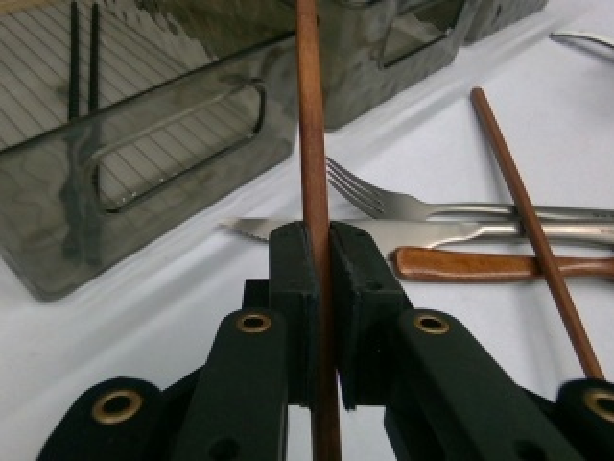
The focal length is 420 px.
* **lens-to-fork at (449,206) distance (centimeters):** 22.6
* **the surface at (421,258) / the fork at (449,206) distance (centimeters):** 4.4
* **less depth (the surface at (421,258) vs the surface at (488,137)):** surface at (421,258)
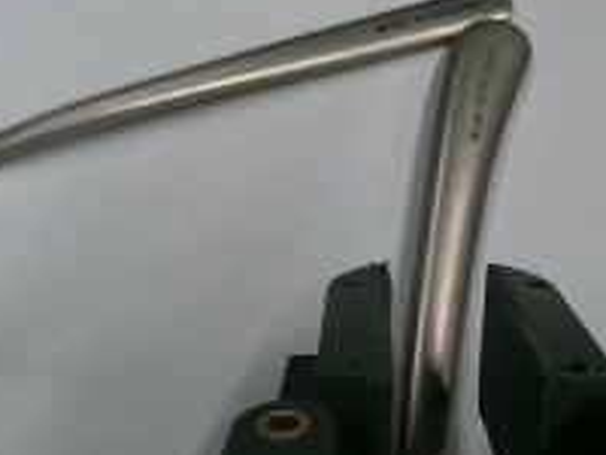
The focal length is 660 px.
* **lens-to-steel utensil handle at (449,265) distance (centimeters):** 11.0
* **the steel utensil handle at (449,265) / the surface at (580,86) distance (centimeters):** 7.2
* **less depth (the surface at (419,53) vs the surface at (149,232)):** surface at (149,232)
